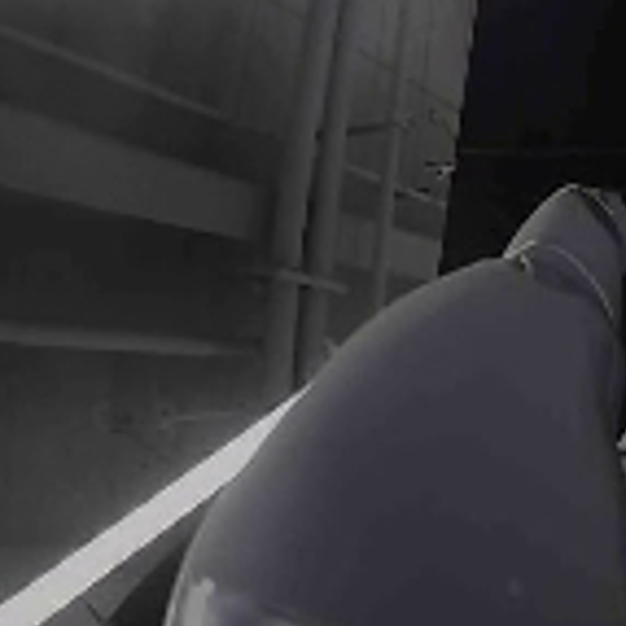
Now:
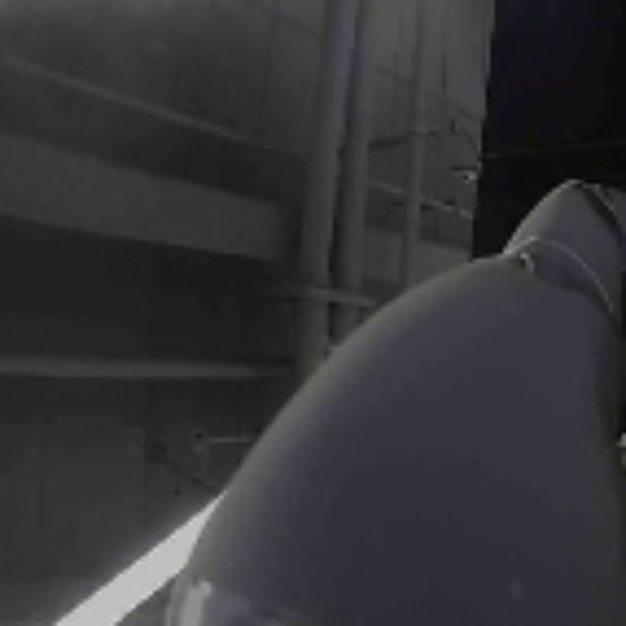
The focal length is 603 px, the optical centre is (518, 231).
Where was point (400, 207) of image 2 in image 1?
[375, 194]
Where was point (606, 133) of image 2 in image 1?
[579, 141]
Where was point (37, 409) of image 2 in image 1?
[7, 375]
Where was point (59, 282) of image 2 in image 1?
[33, 250]
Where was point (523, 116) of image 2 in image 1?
[498, 116]
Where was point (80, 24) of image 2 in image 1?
out of view
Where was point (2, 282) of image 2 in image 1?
out of view
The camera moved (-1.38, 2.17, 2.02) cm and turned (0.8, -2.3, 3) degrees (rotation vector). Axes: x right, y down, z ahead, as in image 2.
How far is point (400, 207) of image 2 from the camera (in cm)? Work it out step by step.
In image 1: (375, 194)
Lens distortion: too large to triangulate
Estimated depth ≈ 260.7 cm
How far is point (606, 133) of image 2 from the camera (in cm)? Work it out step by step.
In image 1: (579, 141)
Lens distortion: too large to triangulate
Estimated depth ≈ 130.4 cm
